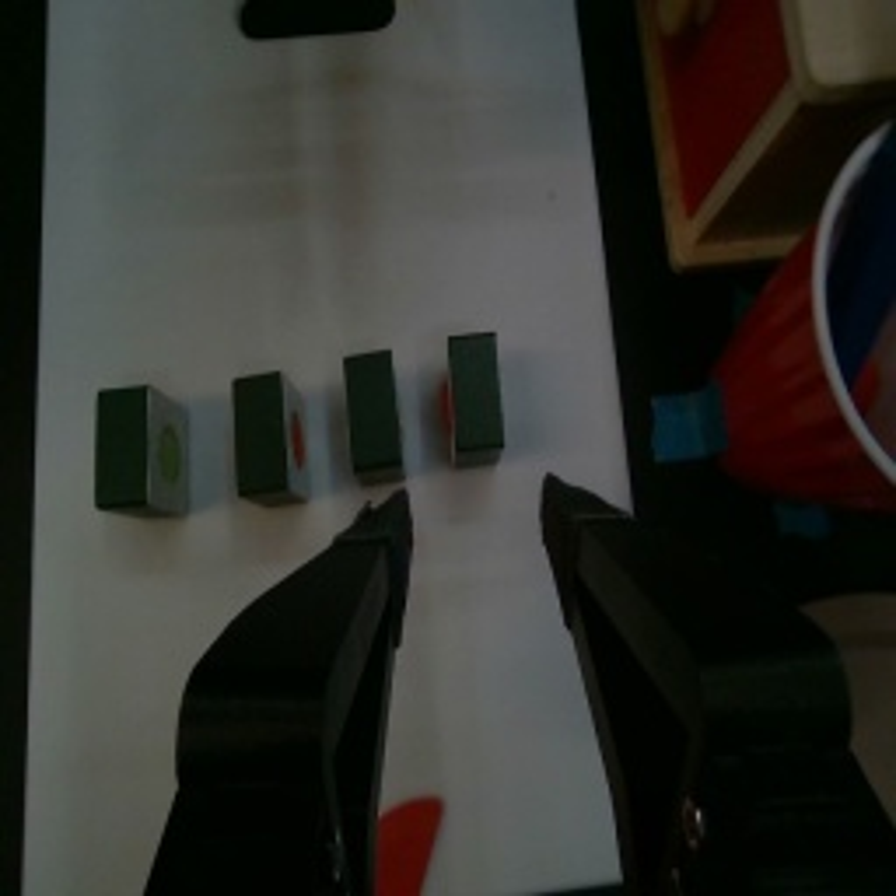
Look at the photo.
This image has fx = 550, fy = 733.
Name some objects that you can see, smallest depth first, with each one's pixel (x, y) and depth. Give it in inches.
- red plastic cup: [796, 428]; 7.3 in
- red wooden box: [757, 106]; 8.1 in
- green rectangular block: [141, 439]; 8.4 in
- green rectangular block: [271, 439]; 8.5 in
- green rectangular block: [372, 414]; 8.6 in
- green rectangular block: [474, 365]; 8.7 in
- red plastic object: [407, 834]; 9.0 in
- white cutting board: [218, 204]; 10.5 in

